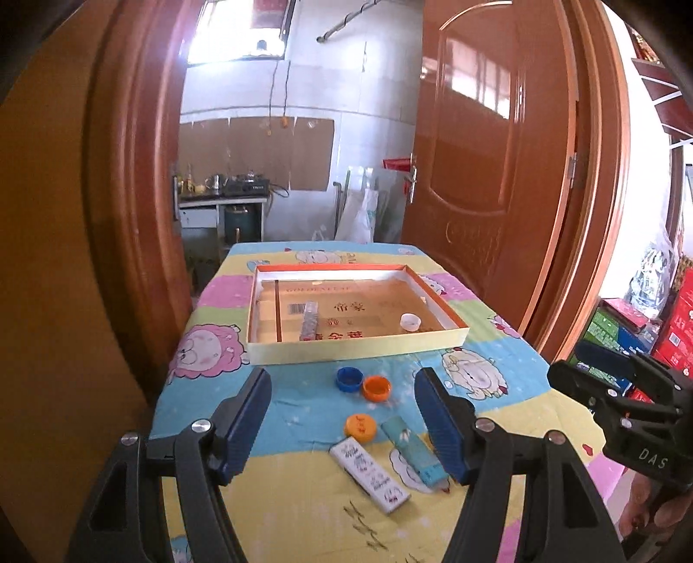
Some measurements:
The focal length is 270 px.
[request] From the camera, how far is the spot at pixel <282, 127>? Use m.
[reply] 1.802 m
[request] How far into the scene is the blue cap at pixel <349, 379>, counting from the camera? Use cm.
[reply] 28.4 cm
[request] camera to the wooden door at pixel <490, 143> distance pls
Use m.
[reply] 0.652 m
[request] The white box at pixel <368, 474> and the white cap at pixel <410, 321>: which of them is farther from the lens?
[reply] the white cap
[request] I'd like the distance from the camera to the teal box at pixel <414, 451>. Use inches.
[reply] 8.0 in
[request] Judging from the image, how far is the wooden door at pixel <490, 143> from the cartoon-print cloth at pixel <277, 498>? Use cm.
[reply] 98.0 cm
